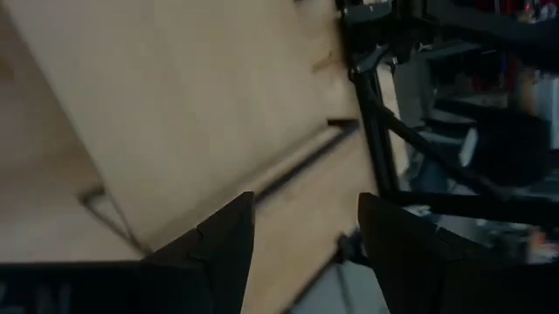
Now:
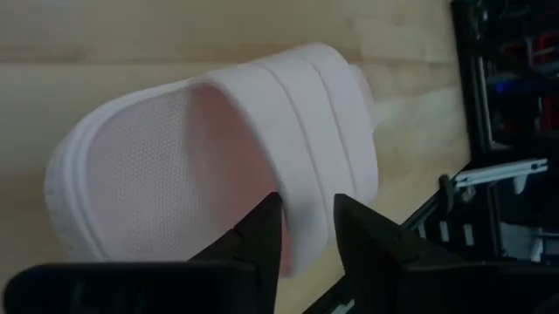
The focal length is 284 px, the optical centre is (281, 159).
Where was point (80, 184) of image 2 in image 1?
out of view
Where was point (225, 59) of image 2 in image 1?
hidden
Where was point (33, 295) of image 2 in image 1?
on the gripper
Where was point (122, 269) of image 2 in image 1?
on the gripper
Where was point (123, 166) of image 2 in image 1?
out of view
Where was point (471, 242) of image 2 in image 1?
hidden
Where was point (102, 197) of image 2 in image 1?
out of view
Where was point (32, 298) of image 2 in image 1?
on the gripper
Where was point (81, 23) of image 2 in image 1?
out of view
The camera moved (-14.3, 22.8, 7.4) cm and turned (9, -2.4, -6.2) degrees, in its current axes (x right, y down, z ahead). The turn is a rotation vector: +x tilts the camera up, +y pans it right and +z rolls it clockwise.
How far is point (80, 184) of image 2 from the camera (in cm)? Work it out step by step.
Same point in image 1: out of view, so can't triangulate
Depth ≈ 9.6 cm
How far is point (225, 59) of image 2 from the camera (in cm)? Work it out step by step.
Same point in image 1: hidden, so can't triangulate
Depth ≈ 19.1 cm
